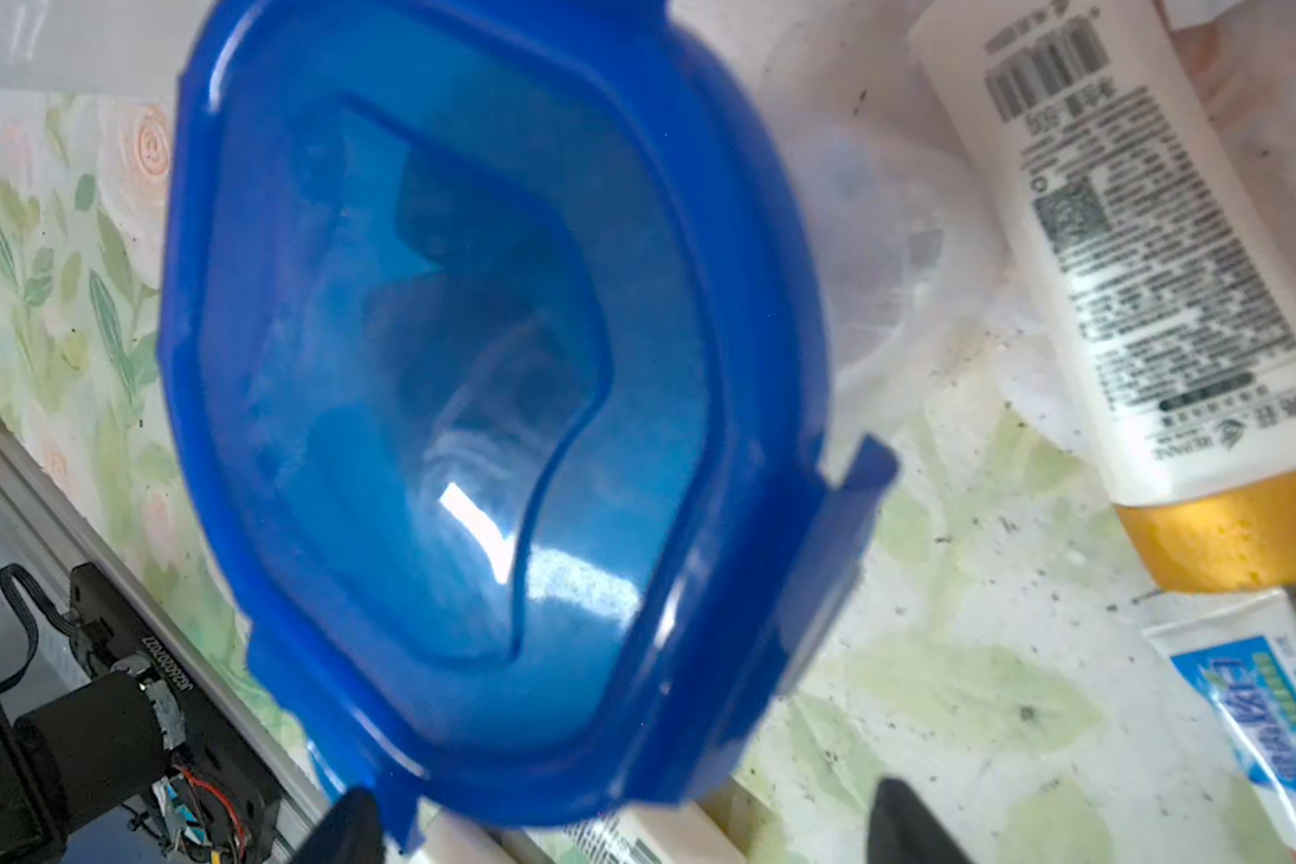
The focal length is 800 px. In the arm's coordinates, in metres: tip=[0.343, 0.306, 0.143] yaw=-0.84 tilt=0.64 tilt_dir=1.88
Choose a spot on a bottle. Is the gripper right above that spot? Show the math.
Bottle: pixel (1245, 456)
Going straight down, the gripper lands at: (914, 483)
Error right in the image: about 0.061 m
Error up in the image: about 0.025 m
Image right, in the arm's axes = (cos(yaw), sin(yaw)) = (cos(-0.84), sin(-0.84)) = (0.667, -0.745)
Image up, in the arm's axes = (-sin(yaw), cos(yaw)) = (0.745, 0.667)
Move = error right * image right + error up * image up = 0.061 * (0.667, -0.745) + 0.025 * (0.745, 0.667) = (0.059, -0.029) m
Target = tip + move = (0.343, 0.306) + (0.059, -0.029) = (0.402, 0.277) m
Length of the move = sqrt(0.059^2 + (-0.029)^2) = 0.066 m
Lined up (within 0.02 m)? 0.066 >= 0.02, so no
